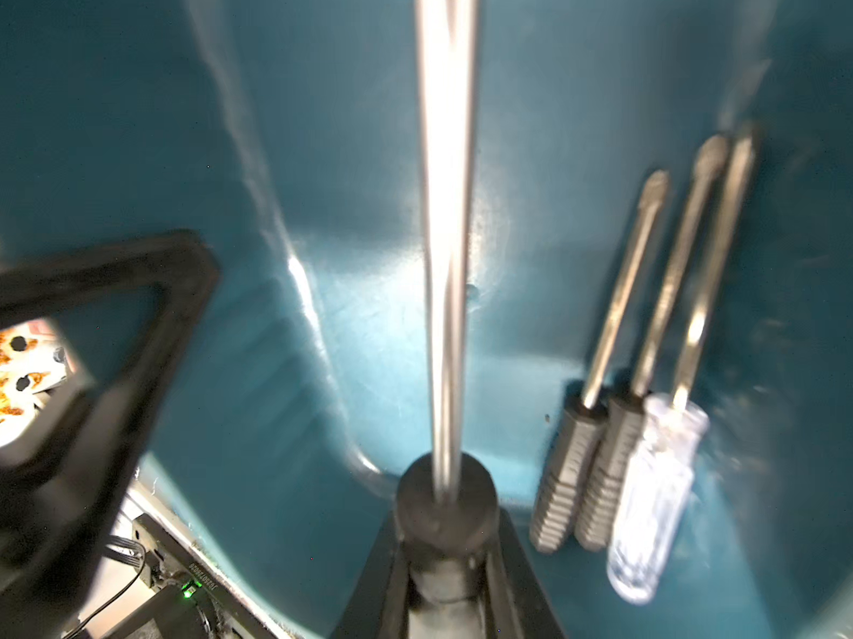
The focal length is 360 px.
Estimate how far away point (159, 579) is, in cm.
34.0
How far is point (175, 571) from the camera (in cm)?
33.8
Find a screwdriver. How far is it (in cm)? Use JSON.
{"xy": [579, 435], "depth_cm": 12.7}
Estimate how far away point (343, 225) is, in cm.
11.3
